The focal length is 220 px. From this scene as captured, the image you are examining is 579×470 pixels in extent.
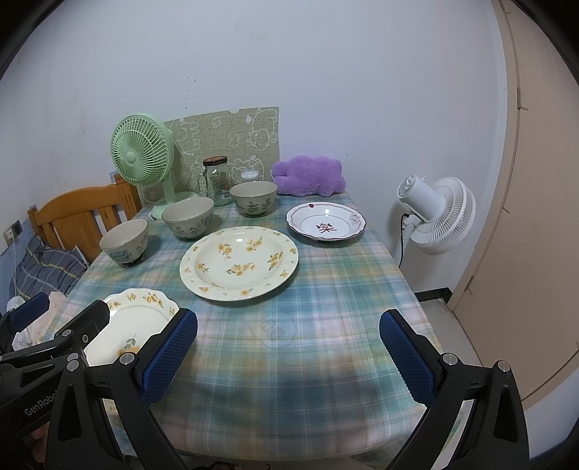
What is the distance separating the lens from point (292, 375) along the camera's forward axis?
23.7 cm

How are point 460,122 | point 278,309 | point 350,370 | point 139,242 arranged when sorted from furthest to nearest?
point 460,122, point 139,242, point 278,309, point 350,370

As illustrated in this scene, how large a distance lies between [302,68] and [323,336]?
72.3 cm

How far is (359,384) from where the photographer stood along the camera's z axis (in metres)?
0.219

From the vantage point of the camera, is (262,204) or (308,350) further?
(262,204)

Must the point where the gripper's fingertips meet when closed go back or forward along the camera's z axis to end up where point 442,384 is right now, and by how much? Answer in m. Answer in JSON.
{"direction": "back", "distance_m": 0.077}

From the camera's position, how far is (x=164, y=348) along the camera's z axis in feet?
0.234

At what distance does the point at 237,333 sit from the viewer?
11.34 inches

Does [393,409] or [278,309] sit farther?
[278,309]

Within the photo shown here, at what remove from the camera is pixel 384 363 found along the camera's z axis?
237mm

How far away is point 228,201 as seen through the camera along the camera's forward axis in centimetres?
64.3

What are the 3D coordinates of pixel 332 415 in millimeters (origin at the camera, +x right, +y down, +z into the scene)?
(49, 184, 190)

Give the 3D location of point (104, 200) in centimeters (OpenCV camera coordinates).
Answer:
(-76.2, -19.5, 67.9)

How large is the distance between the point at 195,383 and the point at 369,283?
1.012ft

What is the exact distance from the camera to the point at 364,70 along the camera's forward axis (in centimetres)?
52.8

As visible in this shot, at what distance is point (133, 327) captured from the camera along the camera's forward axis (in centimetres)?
27.3

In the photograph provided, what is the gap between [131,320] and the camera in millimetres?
281

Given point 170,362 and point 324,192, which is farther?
point 324,192

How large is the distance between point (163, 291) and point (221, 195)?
1.178 feet

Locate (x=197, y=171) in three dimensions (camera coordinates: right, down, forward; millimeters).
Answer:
(-317, -265, 706)

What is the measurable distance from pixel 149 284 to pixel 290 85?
0.668 meters

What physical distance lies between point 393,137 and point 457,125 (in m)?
0.341

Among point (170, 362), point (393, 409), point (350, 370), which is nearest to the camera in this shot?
point (170, 362)

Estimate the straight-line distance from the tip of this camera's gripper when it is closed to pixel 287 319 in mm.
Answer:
192

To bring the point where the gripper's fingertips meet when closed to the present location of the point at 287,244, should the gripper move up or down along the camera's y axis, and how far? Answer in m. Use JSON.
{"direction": "up", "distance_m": 0.041}

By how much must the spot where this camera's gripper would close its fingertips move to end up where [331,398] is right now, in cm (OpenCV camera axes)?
(4.9, 13.5, 7.9)

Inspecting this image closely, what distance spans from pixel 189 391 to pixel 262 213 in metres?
0.447
